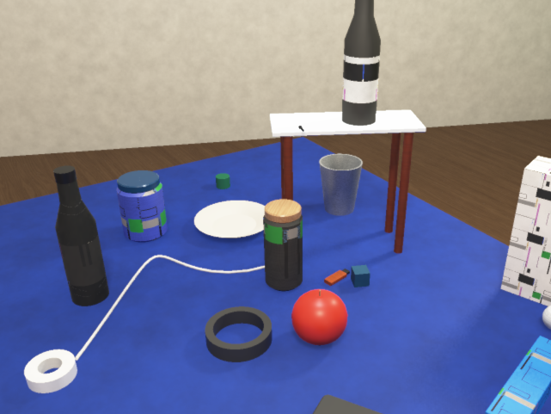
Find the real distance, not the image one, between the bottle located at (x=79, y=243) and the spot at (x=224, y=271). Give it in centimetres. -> 25.3 cm
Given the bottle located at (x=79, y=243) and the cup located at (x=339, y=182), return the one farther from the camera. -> the cup
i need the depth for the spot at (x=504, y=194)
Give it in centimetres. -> 262.7 cm
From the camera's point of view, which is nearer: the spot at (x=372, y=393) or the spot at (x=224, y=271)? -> the spot at (x=372, y=393)
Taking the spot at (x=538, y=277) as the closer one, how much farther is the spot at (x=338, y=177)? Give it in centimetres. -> 25.3 cm
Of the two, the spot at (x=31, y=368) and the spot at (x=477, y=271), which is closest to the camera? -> the spot at (x=31, y=368)
